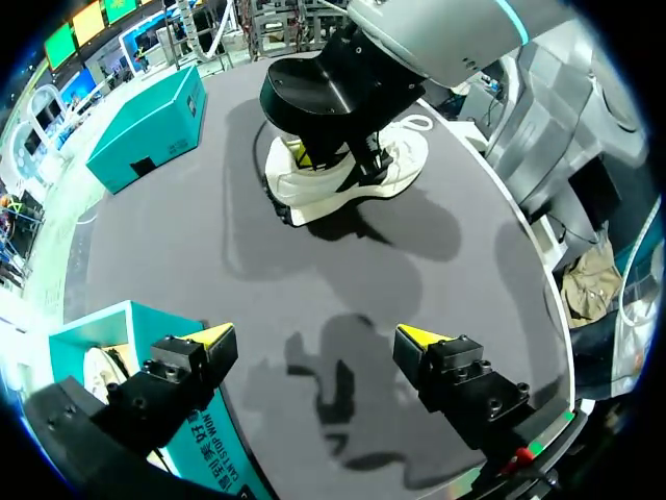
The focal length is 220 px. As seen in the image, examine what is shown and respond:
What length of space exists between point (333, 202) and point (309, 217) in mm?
41

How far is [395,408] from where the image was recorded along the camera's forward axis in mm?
218

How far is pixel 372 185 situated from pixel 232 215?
0.225 meters

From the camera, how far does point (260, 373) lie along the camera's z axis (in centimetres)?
24.0

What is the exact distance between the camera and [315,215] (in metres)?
0.321

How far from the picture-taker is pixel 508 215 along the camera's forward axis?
337 mm

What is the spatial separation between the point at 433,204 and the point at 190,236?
414 millimetres

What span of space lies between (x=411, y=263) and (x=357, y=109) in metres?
0.228

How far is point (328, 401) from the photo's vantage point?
8.88 inches

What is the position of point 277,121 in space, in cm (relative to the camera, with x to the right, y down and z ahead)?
(-3.4, -8.9, 13.3)

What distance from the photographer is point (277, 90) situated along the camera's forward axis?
114 mm

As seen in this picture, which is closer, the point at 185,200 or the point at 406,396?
the point at 406,396

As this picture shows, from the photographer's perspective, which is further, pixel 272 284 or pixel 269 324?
pixel 272 284

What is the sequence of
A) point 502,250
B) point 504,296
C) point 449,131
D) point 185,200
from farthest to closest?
point 449,131 → point 185,200 → point 502,250 → point 504,296

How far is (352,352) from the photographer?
252 millimetres

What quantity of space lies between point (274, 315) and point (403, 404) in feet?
0.686

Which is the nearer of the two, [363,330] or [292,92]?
[292,92]

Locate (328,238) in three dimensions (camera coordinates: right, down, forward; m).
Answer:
(0.003, -0.016, 0.316)

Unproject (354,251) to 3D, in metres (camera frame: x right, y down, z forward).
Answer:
(0.039, 0.003, 0.307)

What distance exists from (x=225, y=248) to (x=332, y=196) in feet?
0.583

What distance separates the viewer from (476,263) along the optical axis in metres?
0.297

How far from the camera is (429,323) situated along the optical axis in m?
0.263

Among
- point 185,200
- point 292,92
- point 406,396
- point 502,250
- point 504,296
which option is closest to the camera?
point 292,92
